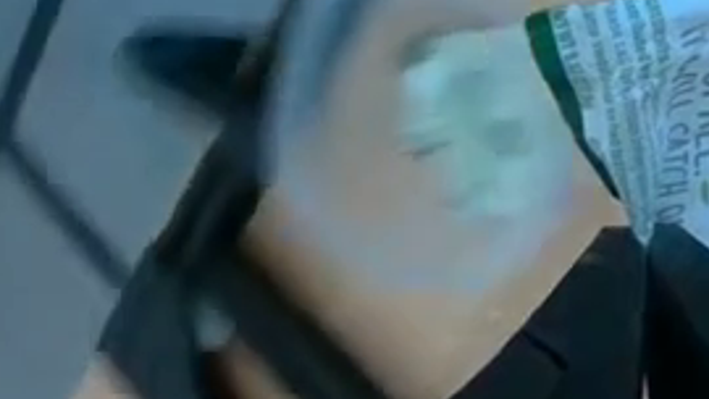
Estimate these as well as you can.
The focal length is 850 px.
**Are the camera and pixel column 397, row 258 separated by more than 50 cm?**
no

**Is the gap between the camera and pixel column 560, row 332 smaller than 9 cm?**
yes

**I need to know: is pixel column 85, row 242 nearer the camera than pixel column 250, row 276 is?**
no

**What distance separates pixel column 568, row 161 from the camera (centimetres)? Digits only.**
25.9

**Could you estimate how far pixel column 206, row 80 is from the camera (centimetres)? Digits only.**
31.5

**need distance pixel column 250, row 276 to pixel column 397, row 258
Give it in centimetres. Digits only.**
5.9

